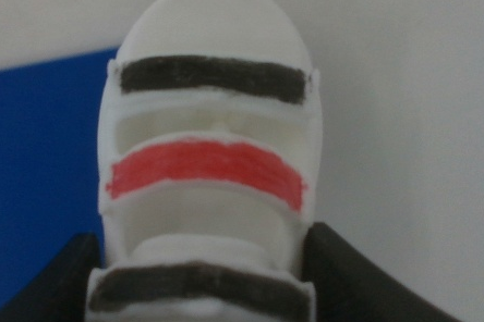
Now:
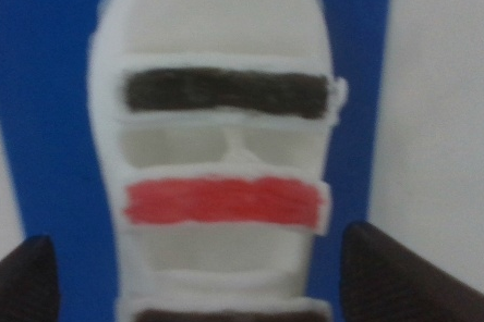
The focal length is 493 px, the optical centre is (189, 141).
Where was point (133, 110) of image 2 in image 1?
moved
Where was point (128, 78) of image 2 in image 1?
moved
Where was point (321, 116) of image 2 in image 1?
moved
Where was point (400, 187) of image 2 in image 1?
hidden
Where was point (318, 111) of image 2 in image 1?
moved
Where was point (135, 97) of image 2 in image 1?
moved
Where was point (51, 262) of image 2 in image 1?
on the gripper
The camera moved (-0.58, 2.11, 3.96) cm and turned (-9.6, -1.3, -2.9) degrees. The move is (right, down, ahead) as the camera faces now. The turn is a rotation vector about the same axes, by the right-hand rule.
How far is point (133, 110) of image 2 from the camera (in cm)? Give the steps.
Same point in image 1: it moved, so can't triangulate
Estimated depth: about 10.1 cm
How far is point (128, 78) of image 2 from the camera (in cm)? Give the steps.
Same point in image 1: it moved, so can't triangulate
Estimated depth: about 10.1 cm
